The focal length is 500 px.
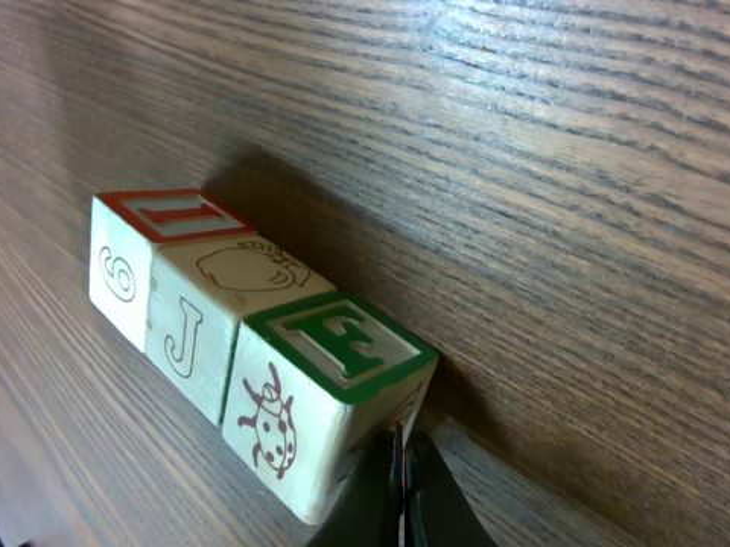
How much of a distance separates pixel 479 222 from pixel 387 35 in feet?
0.140

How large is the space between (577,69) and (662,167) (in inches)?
0.83

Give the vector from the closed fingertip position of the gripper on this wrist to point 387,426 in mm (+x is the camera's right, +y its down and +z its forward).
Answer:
(-3, -5, 1)

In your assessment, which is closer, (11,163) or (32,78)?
(32,78)

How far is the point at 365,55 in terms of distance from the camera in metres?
0.104

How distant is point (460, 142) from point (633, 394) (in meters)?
0.055

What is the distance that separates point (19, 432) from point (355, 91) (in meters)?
0.331

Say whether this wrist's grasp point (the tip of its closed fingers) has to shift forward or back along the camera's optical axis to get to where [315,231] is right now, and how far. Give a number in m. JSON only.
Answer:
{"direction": "forward", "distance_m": 0.027}

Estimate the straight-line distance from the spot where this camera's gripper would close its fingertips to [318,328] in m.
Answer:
0.029

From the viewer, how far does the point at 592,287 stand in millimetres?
81

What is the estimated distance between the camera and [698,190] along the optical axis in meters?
0.069

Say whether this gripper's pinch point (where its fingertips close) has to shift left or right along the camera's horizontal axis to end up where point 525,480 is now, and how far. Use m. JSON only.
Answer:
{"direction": "right", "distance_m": 0.025}

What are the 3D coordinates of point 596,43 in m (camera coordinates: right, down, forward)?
(0.037, -0.036, 0.075)

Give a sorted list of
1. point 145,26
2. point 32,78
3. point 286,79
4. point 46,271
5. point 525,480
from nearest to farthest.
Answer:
point 525,480 → point 286,79 → point 145,26 → point 32,78 → point 46,271

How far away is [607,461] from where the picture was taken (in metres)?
0.085

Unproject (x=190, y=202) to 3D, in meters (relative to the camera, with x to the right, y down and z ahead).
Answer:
(-0.046, -0.019, 0.137)

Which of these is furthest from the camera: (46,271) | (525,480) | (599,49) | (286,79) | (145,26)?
(46,271)

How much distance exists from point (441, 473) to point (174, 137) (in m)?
0.128

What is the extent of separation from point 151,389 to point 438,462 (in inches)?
5.90

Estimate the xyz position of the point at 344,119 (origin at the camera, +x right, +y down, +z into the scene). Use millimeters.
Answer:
(-4, -34, 110)

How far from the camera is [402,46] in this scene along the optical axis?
0.320ft

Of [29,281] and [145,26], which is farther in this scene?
[29,281]

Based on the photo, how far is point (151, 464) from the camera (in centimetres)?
20.6

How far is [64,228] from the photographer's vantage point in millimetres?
219

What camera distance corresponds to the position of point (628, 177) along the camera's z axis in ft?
0.246

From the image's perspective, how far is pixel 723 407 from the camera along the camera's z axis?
72 mm

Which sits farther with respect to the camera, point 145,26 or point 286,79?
point 145,26
